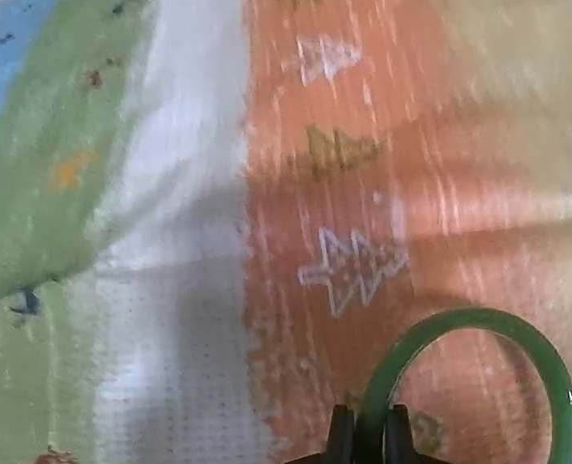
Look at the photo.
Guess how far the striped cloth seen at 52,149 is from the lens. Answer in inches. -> It's 10.7 inches away.
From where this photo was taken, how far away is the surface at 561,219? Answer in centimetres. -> Its depth is about 18.2 centimetres.
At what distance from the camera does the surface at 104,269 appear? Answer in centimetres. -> Its depth is about 20.9 centimetres.
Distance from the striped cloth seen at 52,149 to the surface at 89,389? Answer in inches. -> Somewhere around 6.1 inches.
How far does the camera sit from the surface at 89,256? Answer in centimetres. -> About 21.9 centimetres from the camera.
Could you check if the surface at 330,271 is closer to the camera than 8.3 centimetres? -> nope
